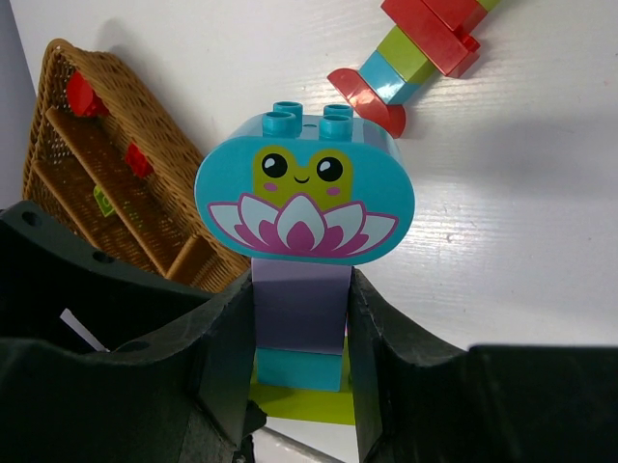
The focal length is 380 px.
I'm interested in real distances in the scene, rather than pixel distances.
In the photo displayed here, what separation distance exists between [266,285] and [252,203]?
0.106ft

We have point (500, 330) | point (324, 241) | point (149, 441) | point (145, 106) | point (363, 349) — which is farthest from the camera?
point (145, 106)

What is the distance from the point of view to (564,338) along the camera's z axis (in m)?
0.265

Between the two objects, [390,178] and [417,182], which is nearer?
[390,178]

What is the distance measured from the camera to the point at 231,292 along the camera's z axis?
114mm

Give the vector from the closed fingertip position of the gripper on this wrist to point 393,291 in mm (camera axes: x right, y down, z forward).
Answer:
(72, 36, 179)

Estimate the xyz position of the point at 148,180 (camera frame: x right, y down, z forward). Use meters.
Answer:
(-0.203, -0.059, 0.456)

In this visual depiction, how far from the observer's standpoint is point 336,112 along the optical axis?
0.368 feet

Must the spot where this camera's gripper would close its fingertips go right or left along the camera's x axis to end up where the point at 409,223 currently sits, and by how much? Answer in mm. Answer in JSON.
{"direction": "right", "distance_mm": 31}

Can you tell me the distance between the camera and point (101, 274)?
0.534 ft

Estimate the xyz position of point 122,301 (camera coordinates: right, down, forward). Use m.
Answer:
(-0.087, 0.032, 0.169)

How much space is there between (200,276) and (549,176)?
14.65 inches

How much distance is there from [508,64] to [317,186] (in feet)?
0.668

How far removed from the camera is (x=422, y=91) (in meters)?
0.269

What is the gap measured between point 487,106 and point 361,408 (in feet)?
0.742

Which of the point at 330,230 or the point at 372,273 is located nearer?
the point at 330,230

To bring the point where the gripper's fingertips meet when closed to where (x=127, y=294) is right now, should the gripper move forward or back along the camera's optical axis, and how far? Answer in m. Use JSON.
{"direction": "forward", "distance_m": 0.019}

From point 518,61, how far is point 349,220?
20.1 cm

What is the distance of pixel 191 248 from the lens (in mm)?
367

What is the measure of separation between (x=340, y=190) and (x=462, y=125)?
19.6cm

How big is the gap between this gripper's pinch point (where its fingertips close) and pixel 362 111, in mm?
157

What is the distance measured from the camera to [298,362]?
0.138 metres

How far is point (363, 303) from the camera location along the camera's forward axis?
105mm

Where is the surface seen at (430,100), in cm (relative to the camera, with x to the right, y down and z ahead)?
(8.1, -9.1, 26.8)

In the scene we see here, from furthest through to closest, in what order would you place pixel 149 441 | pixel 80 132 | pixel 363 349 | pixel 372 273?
1. pixel 80 132
2. pixel 372 273
3. pixel 363 349
4. pixel 149 441

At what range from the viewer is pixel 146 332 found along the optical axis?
0.582 feet

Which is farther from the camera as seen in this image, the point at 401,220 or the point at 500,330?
the point at 500,330
